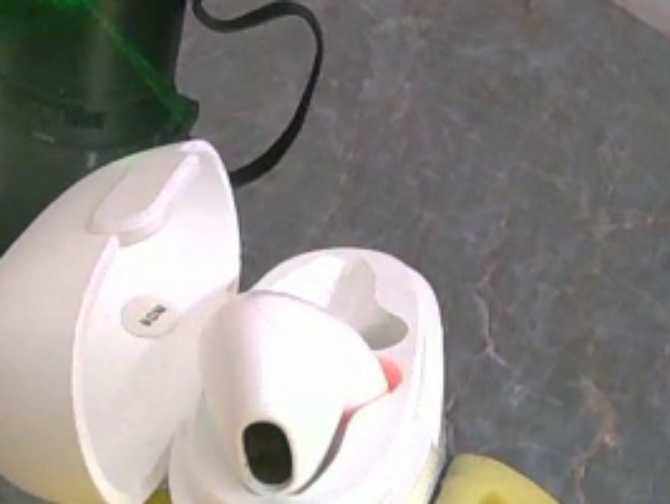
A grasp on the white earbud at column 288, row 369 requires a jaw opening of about 1.3 cm.
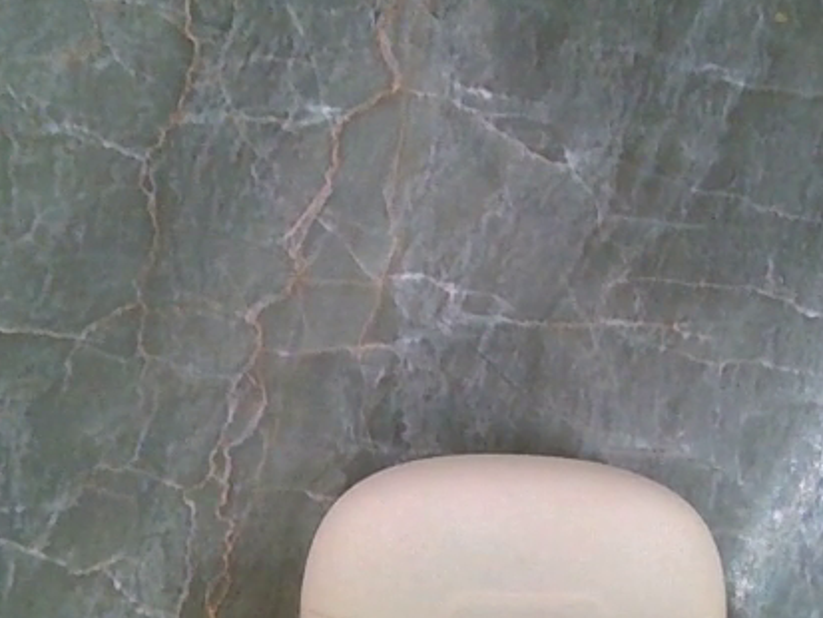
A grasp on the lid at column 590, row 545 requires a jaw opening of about 1.7 cm.
